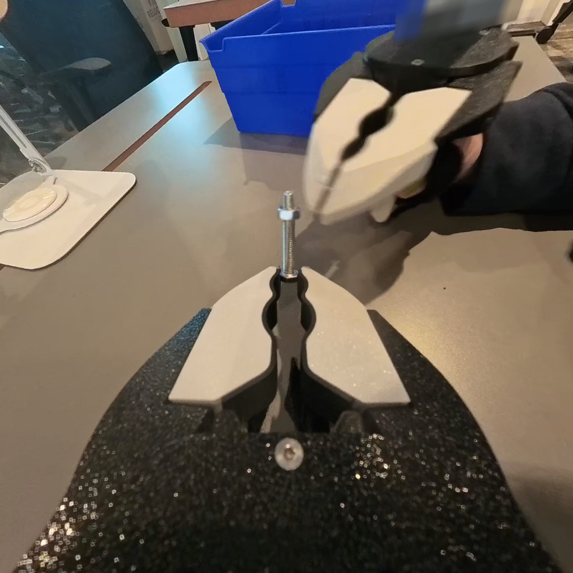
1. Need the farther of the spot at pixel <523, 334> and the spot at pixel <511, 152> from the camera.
The spot at pixel <511, 152>
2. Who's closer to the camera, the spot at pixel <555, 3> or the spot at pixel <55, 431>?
The spot at pixel <55, 431>
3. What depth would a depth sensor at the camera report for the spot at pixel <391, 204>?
0.140 metres
